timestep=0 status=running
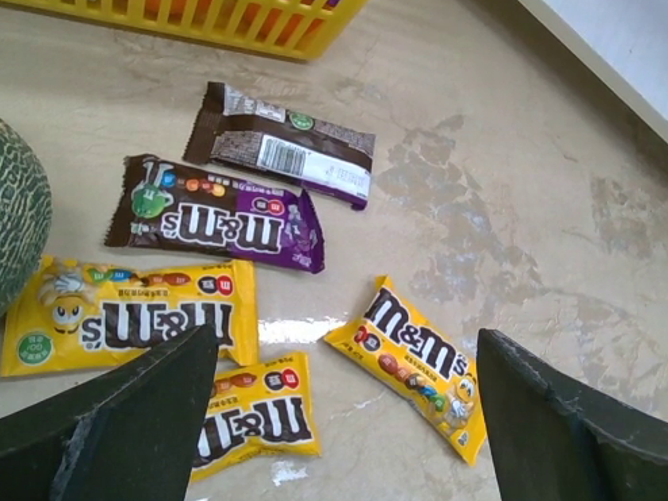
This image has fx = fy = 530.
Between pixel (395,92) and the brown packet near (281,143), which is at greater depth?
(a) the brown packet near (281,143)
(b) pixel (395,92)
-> b
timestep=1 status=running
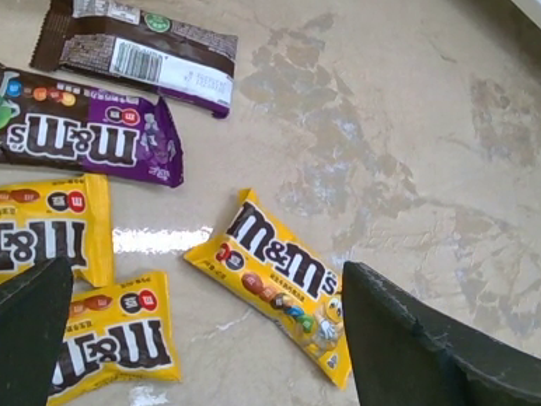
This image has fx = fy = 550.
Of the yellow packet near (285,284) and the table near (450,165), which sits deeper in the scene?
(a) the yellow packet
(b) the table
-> b
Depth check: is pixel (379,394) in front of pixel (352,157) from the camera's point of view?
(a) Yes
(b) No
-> a
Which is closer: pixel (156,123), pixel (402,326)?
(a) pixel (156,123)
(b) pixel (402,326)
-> b
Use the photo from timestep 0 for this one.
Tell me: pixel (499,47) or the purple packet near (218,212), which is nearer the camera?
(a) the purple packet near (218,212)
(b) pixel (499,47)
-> a
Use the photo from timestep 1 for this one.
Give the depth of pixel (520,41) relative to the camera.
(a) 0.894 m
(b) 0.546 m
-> b
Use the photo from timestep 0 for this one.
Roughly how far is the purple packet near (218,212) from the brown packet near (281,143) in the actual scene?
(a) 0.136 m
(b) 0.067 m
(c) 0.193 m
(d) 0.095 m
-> b
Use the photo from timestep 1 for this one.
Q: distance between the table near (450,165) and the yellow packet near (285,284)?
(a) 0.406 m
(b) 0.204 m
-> b
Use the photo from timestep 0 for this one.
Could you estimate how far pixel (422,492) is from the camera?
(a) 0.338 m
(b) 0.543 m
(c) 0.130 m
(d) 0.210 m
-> a
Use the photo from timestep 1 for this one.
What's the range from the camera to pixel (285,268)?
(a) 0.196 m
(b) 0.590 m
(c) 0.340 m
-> c
